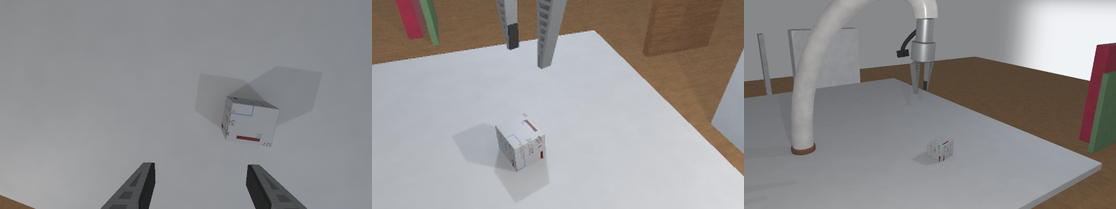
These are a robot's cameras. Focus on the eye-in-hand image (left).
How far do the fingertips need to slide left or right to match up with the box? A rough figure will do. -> Right: 9 cm.
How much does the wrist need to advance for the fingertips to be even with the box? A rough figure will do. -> Around 21 cm.
